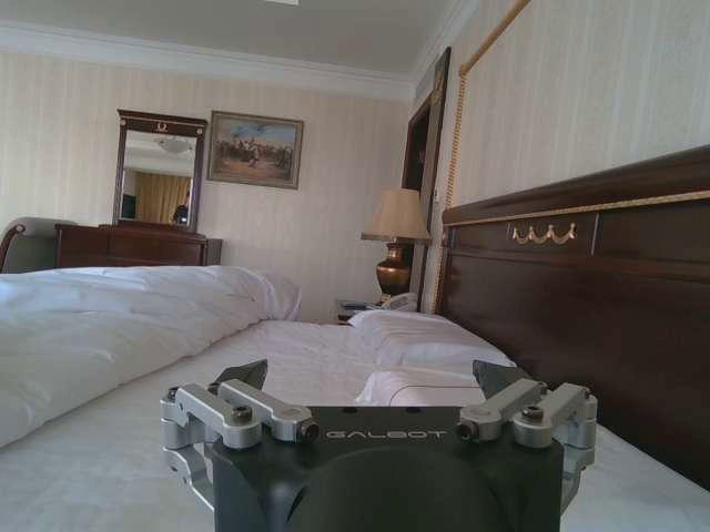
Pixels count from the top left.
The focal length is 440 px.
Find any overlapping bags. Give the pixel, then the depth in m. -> overlapping bags not visible
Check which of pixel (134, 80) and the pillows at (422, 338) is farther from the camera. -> pixel (134, 80)
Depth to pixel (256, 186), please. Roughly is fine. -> roughly 3.7 m
